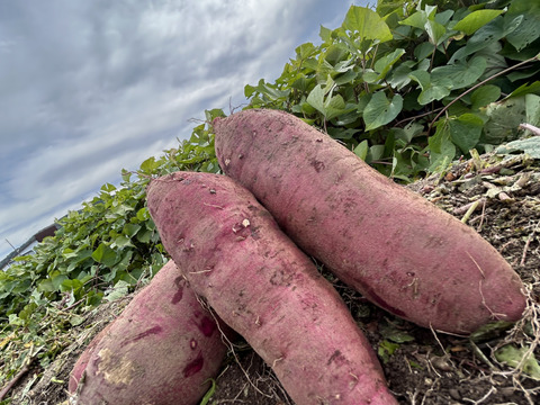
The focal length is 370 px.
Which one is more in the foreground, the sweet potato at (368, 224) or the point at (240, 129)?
the sweet potato at (368, 224)

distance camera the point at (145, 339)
24.2 centimetres

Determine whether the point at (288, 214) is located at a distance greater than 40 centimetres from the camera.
no

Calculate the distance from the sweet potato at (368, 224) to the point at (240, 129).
11.6 centimetres

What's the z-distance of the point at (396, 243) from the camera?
20.4 centimetres

